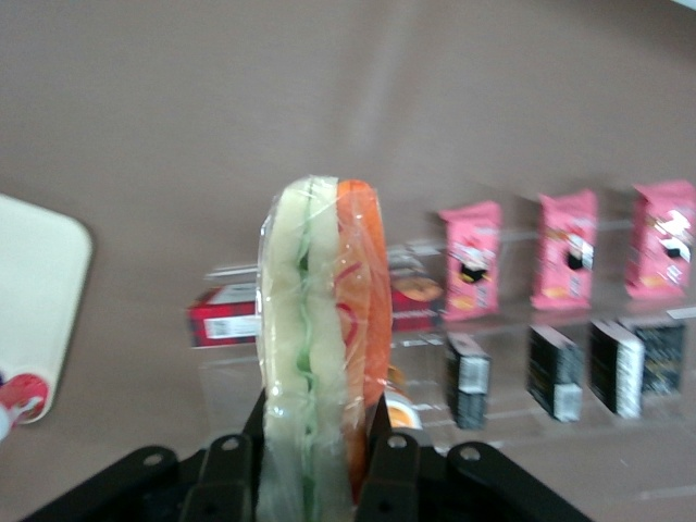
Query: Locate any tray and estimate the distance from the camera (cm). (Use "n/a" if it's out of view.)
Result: 38,288, 49cm
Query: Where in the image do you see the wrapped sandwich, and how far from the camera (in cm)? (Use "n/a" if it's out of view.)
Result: 324,343, 13cm
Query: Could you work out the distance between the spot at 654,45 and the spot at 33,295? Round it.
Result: My estimate is 78cm.
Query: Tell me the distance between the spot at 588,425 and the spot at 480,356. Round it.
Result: ~29cm
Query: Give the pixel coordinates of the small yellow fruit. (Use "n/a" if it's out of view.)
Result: n/a
